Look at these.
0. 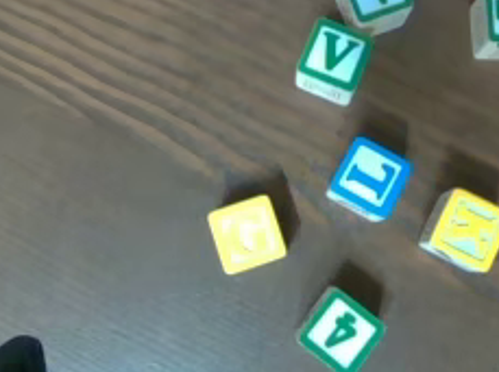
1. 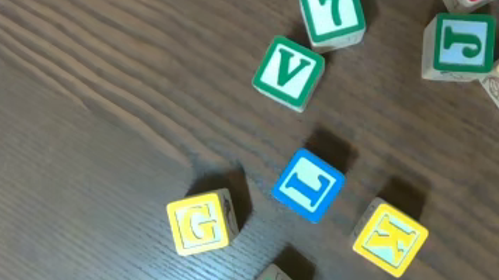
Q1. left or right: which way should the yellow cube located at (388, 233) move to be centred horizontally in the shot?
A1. left

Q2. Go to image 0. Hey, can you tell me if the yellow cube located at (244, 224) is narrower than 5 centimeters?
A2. yes

